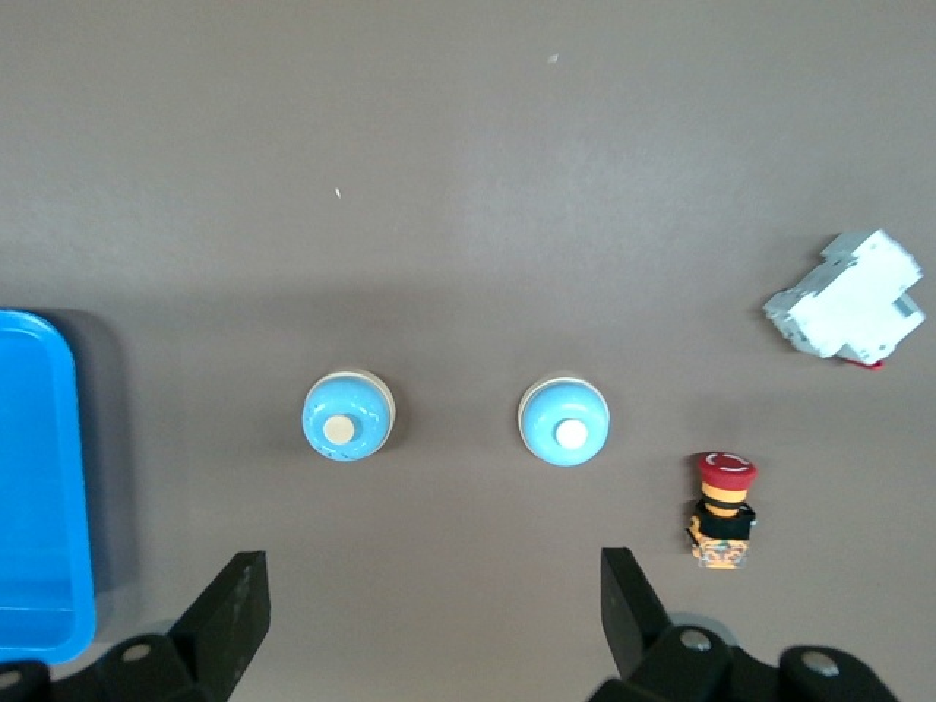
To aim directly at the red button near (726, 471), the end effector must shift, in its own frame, down.
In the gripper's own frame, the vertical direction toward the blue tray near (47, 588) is down.
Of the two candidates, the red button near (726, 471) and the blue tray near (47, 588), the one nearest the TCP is the red button.
